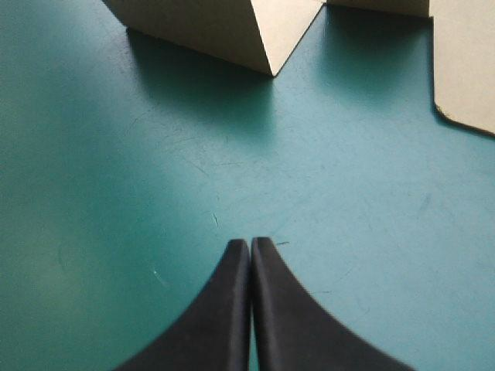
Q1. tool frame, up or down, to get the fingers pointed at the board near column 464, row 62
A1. The gripper should go up.

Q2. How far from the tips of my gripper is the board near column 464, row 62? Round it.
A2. 30 centimeters in a straight line.

